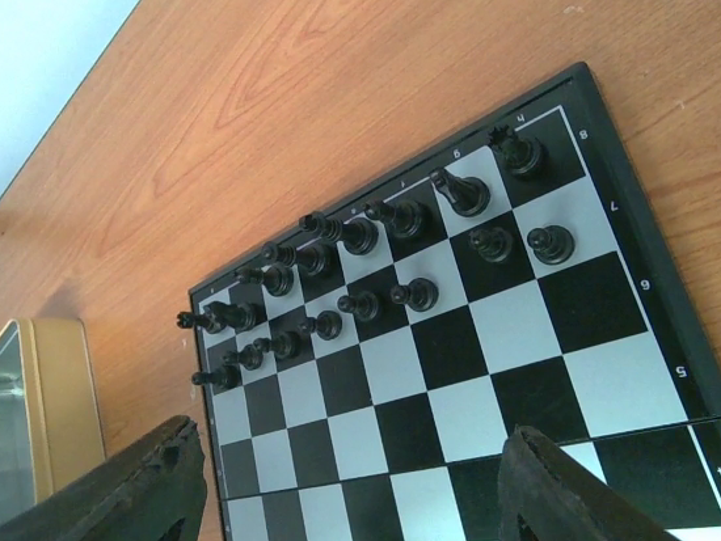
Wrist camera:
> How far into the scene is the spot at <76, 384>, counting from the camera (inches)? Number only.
18.0
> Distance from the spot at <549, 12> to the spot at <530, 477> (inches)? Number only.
8.8
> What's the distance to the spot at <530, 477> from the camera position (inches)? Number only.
3.1
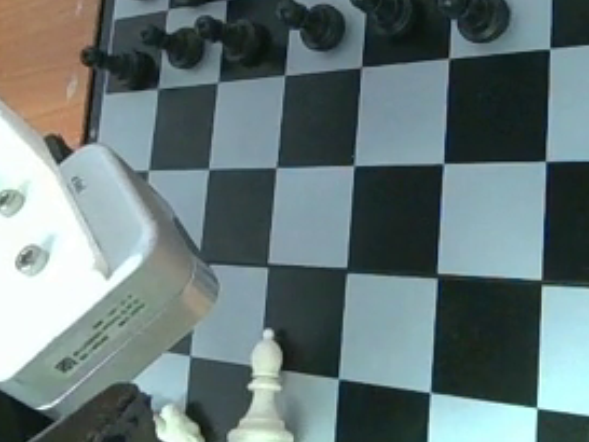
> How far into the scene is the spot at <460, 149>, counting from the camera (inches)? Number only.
9.4
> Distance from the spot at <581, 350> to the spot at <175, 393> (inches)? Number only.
5.7
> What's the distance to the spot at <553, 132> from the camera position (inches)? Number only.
8.8
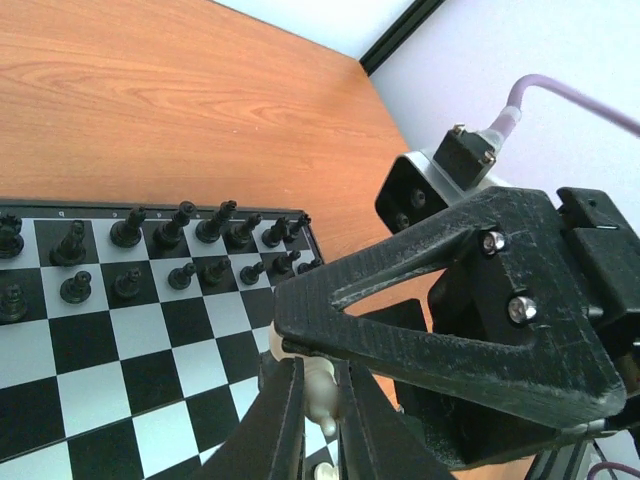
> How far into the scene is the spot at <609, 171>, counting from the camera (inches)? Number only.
22.8
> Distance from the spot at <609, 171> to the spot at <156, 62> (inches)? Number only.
25.0
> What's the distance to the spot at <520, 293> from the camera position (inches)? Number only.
4.0
